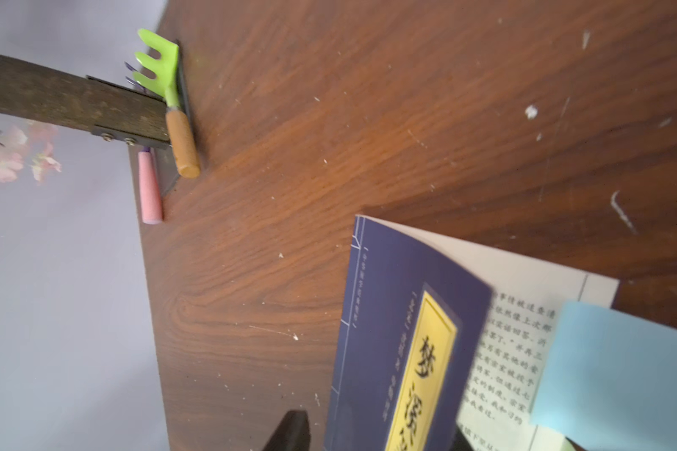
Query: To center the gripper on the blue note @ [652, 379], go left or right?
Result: Right.
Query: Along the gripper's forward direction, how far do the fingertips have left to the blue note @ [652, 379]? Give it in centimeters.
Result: About 1.0 cm.
